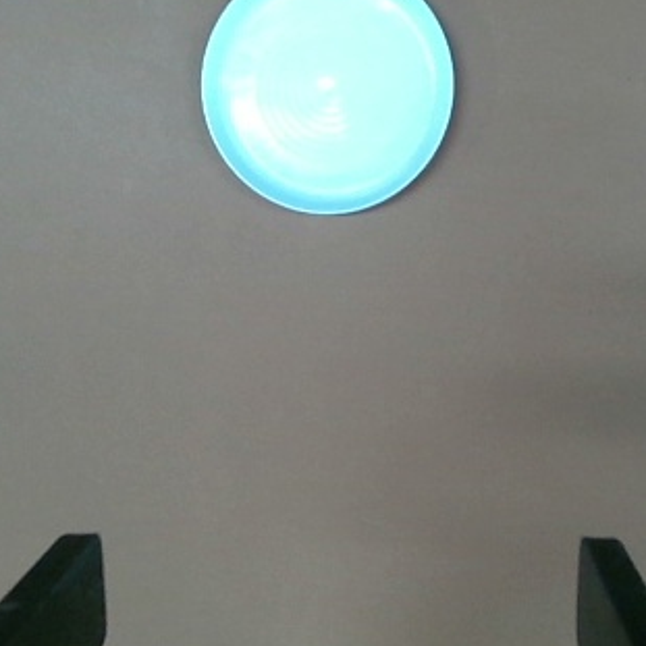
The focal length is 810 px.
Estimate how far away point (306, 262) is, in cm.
62.1
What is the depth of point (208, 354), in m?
0.64
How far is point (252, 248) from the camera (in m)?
0.62
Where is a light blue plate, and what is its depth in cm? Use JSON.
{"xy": [327, 82], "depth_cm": 59.8}
